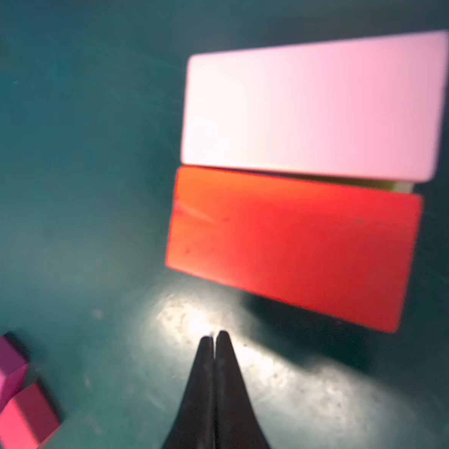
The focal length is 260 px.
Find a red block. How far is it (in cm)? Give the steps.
Position in the image: (311, 244)
Edges: (170, 224), (410, 264)
Apparent size = sqrt((410 - 170)**2 + (264 - 224)**2) = 243 px
Actual size ~ 5.9 cm
Depth = focal length * actual size / apparent size = 260 * 5.9 / 243 = 6.3 cm
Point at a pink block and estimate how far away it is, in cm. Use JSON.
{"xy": [326, 108], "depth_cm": 6.1}
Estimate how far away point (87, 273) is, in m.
0.15
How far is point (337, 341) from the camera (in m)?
0.10
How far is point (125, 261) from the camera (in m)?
0.14
